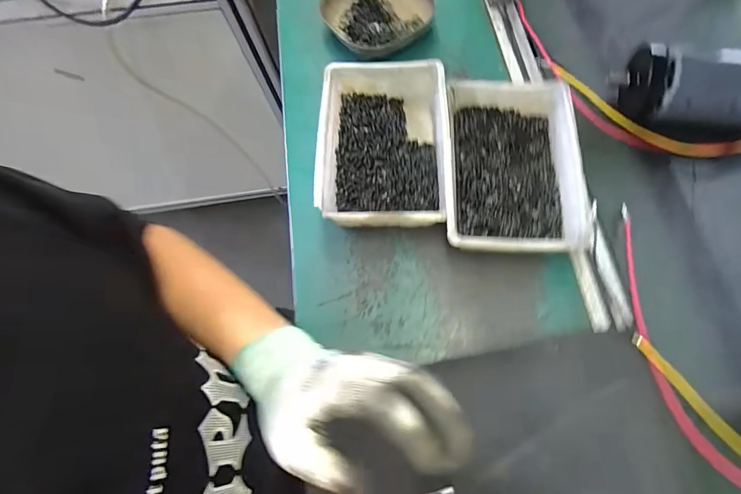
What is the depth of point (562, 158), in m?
0.405
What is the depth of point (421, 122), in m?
0.417
